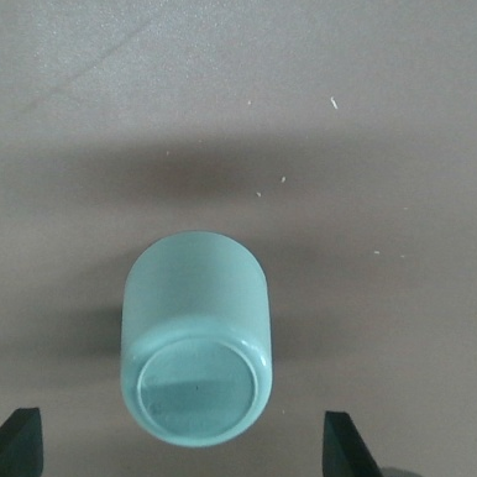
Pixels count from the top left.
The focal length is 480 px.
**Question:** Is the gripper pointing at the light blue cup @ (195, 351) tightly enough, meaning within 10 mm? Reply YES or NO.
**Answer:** NO

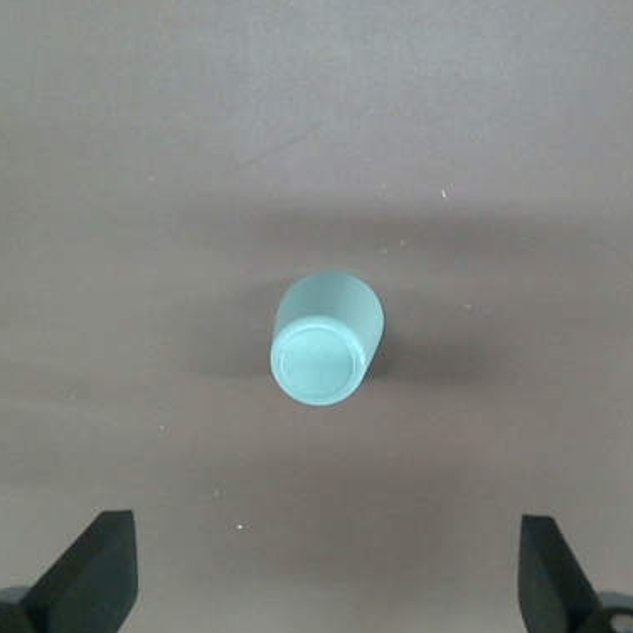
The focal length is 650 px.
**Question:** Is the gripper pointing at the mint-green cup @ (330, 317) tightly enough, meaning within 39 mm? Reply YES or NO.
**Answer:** YES

